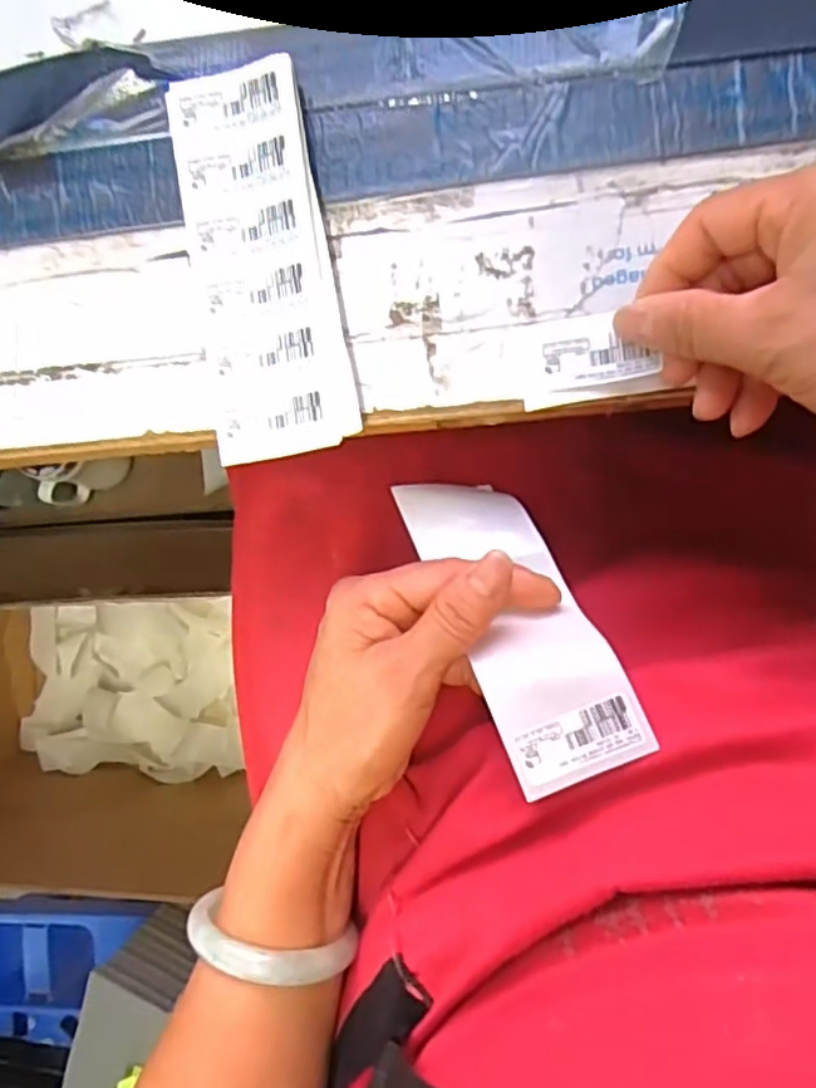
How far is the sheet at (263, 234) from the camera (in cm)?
29.5
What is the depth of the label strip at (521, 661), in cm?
29.8
